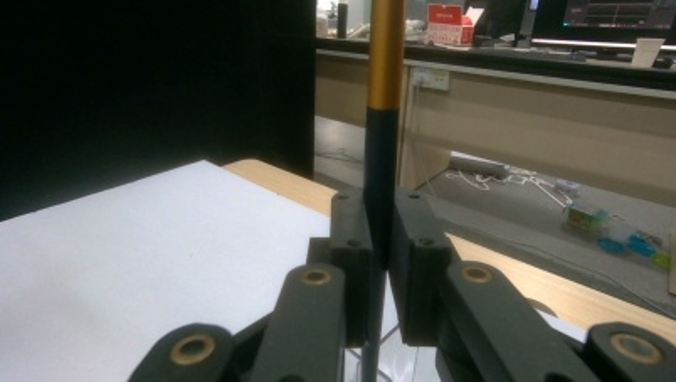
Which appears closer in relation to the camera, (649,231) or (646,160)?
(646,160)

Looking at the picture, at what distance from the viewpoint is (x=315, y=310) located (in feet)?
0.199

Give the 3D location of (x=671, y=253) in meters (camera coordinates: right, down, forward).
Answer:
(1.339, 0.250, 1.436)

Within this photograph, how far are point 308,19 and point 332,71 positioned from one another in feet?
1.832

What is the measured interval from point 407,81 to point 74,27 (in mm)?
1167

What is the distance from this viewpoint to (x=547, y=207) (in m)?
1.800

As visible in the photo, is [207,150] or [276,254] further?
[207,150]

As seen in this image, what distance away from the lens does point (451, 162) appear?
2126 millimetres

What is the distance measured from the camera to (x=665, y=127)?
43.92 inches

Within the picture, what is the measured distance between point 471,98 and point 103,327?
4.587 ft

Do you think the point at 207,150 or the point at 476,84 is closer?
the point at 207,150

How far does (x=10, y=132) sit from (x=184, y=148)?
0.360 meters

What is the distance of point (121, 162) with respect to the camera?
0.825 meters

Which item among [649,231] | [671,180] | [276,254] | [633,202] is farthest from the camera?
[633,202]

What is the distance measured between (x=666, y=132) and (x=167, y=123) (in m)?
1.462

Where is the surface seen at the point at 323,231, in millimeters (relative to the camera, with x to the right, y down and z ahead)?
(-17, 48, 439)

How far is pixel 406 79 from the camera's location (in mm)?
1545

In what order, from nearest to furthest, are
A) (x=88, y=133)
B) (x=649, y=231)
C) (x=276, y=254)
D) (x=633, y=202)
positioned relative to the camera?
(x=276, y=254)
(x=88, y=133)
(x=649, y=231)
(x=633, y=202)

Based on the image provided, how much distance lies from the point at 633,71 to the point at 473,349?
1.053m

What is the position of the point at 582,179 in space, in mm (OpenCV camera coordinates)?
(896, -43, 1317)

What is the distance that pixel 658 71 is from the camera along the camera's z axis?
0.776 meters

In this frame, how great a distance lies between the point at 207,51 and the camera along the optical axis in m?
1.004

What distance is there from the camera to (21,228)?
43.4 cm
